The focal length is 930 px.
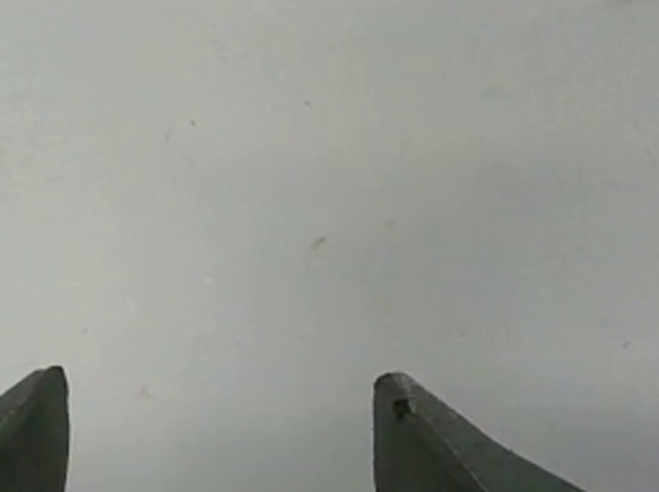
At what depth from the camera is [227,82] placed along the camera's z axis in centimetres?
27.0

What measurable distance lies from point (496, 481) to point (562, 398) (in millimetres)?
168

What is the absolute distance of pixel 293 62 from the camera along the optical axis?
0.27 m

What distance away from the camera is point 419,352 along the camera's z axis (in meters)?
0.26

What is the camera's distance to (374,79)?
0.889 feet

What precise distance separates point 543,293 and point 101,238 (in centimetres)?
12.5

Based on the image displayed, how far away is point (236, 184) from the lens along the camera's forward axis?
0.27 metres

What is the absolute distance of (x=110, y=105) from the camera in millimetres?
269

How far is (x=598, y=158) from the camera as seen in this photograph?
0.881ft

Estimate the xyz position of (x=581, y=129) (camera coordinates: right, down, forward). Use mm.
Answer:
(69, -32, 270)

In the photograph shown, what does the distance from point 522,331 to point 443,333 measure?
0.02m

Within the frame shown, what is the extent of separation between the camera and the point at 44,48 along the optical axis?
0.887 feet

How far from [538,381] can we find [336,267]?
6.3cm

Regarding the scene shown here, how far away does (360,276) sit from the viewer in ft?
0.86

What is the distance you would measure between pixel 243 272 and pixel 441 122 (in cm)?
7.0

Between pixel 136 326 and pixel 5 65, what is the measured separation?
8.8cm

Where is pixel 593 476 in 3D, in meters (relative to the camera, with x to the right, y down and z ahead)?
(0.071, 0.062, 0.257)

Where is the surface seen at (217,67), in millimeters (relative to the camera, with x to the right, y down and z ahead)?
(-33, -52, 271)
